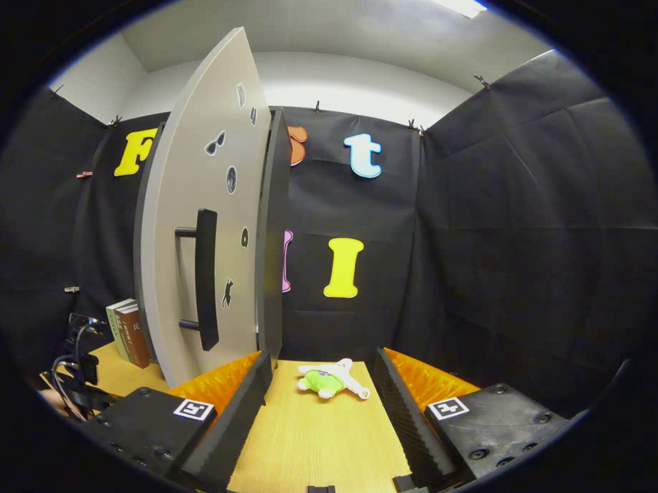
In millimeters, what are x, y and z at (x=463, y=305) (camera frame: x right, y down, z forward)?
(530, 259, 766)

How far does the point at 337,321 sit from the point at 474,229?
0.82 meters

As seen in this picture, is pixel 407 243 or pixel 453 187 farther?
pixel 407 243

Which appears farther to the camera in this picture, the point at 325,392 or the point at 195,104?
the point at 325,392

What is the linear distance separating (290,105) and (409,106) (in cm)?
81.1

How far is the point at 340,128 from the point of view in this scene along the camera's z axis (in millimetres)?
1089

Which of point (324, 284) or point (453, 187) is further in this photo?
point (324, 284)

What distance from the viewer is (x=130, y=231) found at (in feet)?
2.74

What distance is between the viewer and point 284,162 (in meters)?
0.67

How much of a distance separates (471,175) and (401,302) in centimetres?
82.0

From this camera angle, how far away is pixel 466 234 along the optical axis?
31.63 inches

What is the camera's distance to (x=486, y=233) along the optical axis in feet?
2.27

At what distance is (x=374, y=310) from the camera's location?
46.06 inches

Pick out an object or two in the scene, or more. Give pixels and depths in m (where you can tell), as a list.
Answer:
- cabinet door (200,214): 0.163 m
- books (128,332)
- bench (321,438)
- small plush toy (330,380): 0.649 m
- dark vertical bar handle (206,279): 0.175 m

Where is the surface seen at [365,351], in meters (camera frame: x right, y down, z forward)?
(0.212, 0.681, 1.185)

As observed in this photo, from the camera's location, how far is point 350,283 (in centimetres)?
113.3

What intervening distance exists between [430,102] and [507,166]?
117.5 cm

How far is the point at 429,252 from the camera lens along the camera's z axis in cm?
104.1
